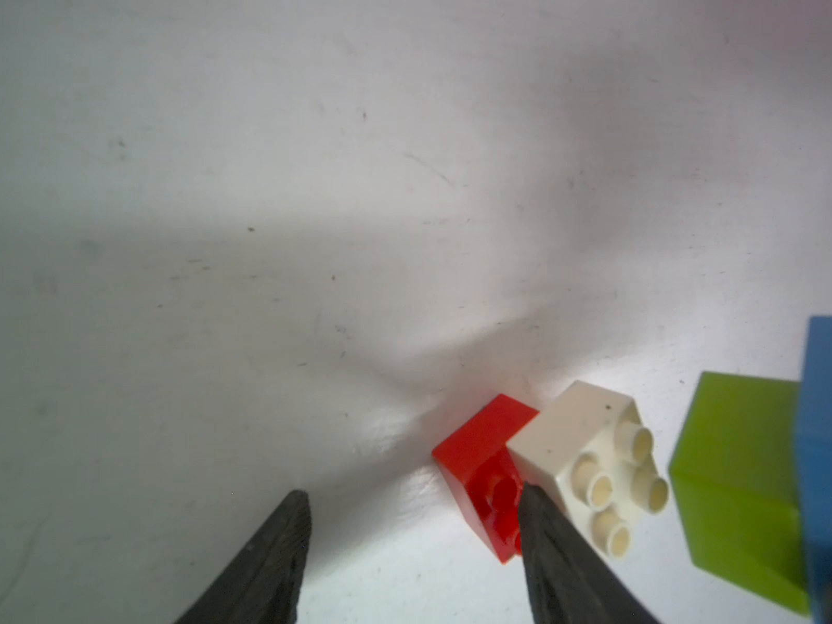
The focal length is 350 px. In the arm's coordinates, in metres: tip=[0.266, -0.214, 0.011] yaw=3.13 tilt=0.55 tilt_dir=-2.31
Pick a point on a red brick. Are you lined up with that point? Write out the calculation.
Red brick: at (484, 459)
Going straight down, the gripper lands at: (412, 497)
Offset right in the picture ≈ 0.015 m
Offset up in the picture ≈ 0.013 m
Picture right, in the arm's axes = (cos(yaw), sin(yaw)) = (cos(3.13), sin(3.13)) = (-1.000, 0.012)
Picture up, in the arm's axes = (-sin(yaw), cos(yaw)) = (-0.012, -1.000)
Move = offset right * picture right + offset up * picture up = 0.015 * (-1.000, 0.012) + 0.013 * (-0.012, -1.000) = (-0.015, -0.013) m
Target = tip + move = (0.266, -0.214) + (-0.015, -0.013) = (0.251, -0.227) m
Distance to move = sqrt((-0.015)^2 + (-0.013)^2) = 0.01985 m
Lined up (within 0.02 m)? 0.01985 < 0.02, so yes
